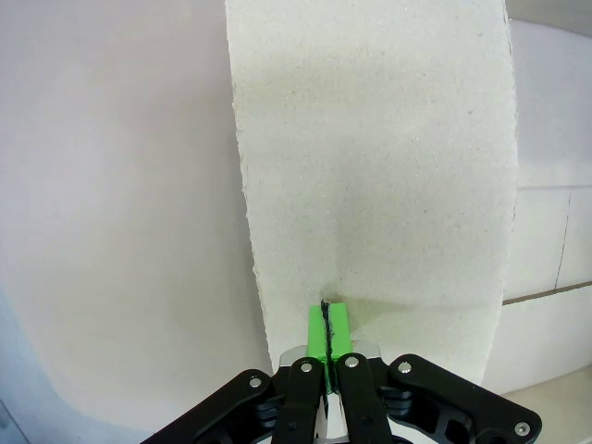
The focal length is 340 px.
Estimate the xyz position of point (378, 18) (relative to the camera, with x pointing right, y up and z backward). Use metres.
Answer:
(0.031, 0.077, -0.105)

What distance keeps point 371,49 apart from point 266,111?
0.152ft

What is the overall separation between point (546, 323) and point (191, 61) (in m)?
0.368

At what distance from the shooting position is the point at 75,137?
22.9cm

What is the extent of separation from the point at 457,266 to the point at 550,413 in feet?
0.912

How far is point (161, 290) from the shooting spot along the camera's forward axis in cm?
26.6

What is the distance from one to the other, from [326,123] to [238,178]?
11.8 cm

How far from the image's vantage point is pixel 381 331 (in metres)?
0.144

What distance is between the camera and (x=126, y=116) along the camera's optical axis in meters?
0.220

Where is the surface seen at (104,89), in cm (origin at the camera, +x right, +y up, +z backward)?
(-14.8, 10.6, -21.4)

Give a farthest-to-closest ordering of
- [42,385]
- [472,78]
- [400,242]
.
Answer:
[42,385] → [400,242] → [472,78]

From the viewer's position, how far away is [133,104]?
0.217 meters

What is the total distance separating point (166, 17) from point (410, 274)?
227 mm

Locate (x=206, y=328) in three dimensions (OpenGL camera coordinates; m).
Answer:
(-0.076, -0.088, -0.273)

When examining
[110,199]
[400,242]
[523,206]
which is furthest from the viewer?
[110,199]

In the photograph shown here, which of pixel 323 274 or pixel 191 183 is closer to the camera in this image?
pixel 323 274

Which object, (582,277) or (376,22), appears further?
(582,277)

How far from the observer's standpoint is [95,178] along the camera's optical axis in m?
0.239

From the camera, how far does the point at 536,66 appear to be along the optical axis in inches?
6.94

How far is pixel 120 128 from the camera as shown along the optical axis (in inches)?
8.80

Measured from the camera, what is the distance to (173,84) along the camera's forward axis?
0.210 meters

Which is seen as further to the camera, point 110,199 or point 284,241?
point 110,199

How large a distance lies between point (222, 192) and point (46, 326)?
292 mm
